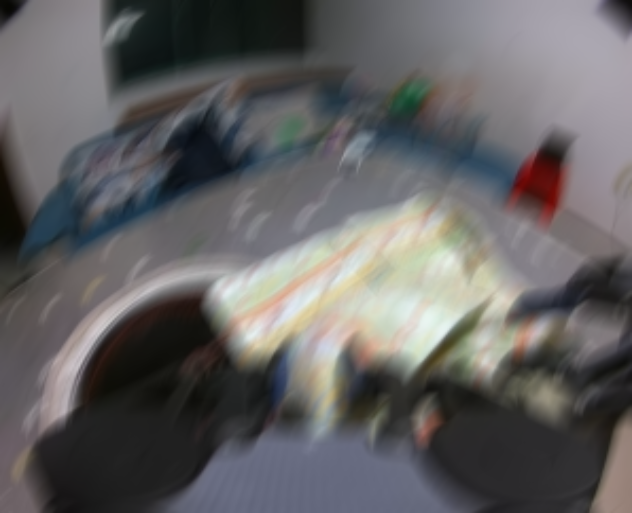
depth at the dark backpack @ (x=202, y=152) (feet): 4.2
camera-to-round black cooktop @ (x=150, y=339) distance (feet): 0.8
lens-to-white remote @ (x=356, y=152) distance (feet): 2.0
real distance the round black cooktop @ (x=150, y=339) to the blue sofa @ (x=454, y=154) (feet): 6.2
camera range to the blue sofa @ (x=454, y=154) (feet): 5.3
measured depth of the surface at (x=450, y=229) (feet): 1.2
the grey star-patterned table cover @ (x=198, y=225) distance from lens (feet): 1.3
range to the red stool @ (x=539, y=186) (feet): 4.1
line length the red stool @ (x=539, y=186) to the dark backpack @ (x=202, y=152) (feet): 6.0
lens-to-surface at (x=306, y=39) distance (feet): 7.7
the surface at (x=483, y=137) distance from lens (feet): 5.5
